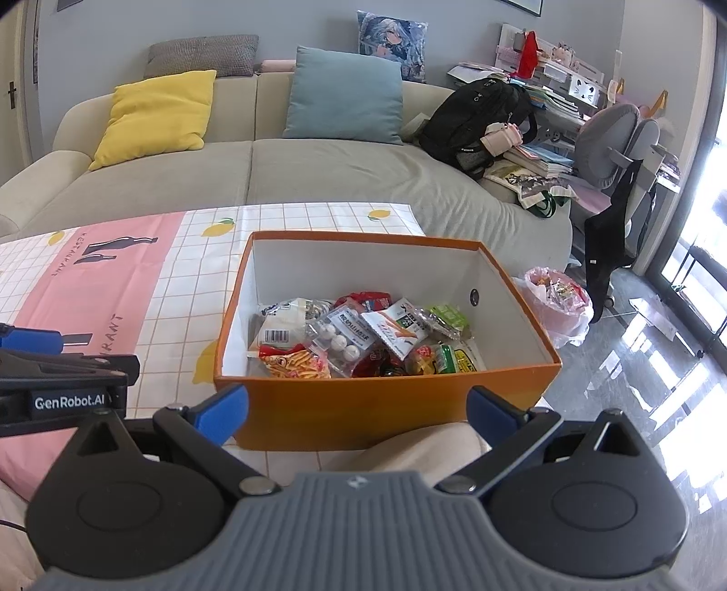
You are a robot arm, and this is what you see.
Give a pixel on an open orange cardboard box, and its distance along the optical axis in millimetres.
(386,409), 261 millimetres
